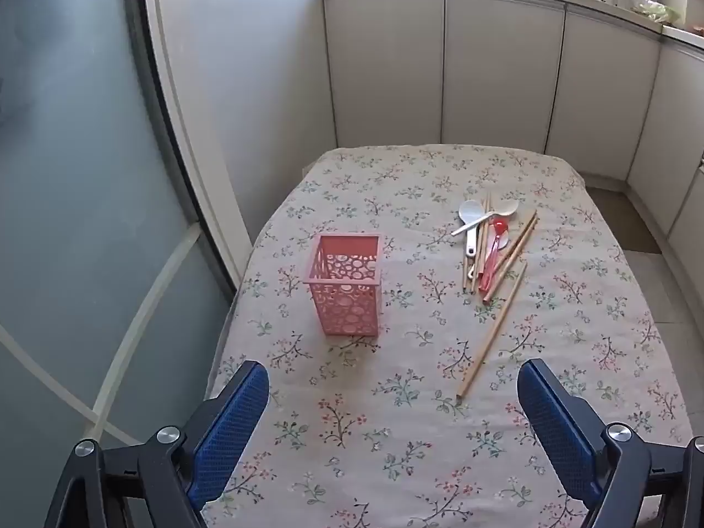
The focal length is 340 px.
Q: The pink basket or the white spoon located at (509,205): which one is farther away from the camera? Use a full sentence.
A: Measured from the camera, the farther of the pink basket and the white spoon located at (509,205) is the white spoon.
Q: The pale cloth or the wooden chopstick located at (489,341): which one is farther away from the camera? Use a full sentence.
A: Measured from the camera, the farther of the pale cloth and the wooden chopstick located at (489,341) is the wooden chopstick.
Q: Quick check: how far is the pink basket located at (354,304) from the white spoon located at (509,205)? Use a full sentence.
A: As the crow flies, the pink basket located at (354,304) to the white spoon located at (509,205) is 38.5 cm.
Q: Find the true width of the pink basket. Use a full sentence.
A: The true width of the pink basket is 7.4 cm.
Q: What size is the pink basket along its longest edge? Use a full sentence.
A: The longest visible dimension of the pink basket is 11.9 cm.
